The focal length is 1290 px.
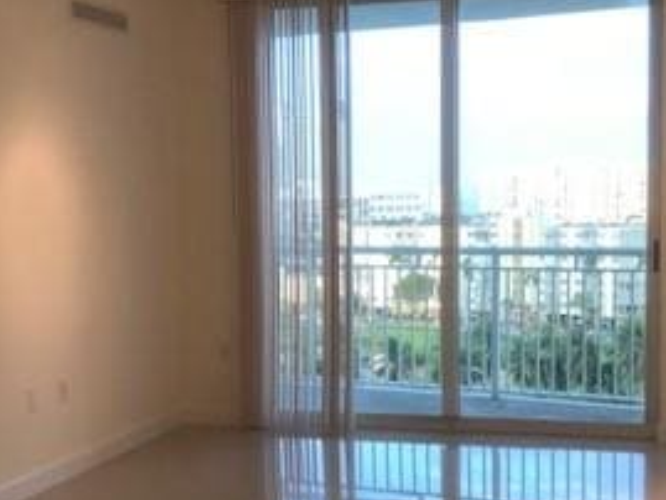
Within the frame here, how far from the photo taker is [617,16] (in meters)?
6.71

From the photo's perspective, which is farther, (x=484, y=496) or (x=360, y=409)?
(x=360, y=409)

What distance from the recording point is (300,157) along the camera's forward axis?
7.03m

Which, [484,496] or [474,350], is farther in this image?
[474,350]

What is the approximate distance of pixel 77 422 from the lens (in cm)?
612

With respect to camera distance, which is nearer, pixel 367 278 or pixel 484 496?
pixel 484 496

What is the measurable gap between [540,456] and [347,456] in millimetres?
961

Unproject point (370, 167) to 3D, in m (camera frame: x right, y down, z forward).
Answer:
(0.20, -0.45, 7.07)

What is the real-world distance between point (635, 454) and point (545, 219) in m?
1.34

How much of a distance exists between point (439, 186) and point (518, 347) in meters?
1.00

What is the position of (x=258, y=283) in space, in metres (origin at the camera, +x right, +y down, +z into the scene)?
(-0.41, 0.19, 7.11)

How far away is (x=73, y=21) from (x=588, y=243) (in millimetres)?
2888

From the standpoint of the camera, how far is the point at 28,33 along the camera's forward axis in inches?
223

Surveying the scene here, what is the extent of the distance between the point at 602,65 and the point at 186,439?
116 inches

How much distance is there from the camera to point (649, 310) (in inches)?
263

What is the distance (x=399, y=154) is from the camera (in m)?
7.03

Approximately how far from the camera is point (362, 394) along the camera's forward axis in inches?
283

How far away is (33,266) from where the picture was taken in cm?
573

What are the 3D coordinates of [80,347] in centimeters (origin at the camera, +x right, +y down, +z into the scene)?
(-122, 47, 617)

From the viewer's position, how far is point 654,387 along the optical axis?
6706 mm

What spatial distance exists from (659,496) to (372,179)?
8.04 ft
